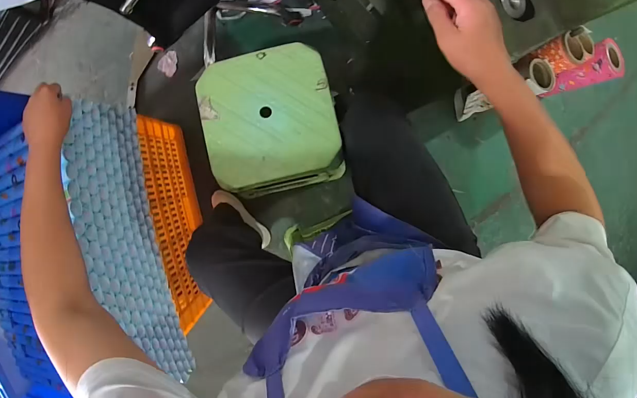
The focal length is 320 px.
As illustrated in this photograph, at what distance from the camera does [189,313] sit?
85.6 centimetres

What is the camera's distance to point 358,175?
0.60 meters

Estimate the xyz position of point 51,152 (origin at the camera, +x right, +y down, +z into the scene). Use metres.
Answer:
(-0.329, -0.056, 0.286)

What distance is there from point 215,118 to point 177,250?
44.7 cm

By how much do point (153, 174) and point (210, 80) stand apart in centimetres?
37.7

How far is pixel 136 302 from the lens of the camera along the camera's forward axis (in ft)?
1.70

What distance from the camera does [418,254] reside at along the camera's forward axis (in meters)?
0.32

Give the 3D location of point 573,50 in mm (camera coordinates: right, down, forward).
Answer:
(764, -431, 632)

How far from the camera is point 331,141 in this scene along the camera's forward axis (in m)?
0.63

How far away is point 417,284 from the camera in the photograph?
270 mm

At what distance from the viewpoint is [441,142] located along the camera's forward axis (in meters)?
1.23

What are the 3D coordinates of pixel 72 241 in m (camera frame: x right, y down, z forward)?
(-0.287, 0.052, 0.288)

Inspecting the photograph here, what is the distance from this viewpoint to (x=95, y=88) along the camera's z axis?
3.484ft

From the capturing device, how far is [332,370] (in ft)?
0.77
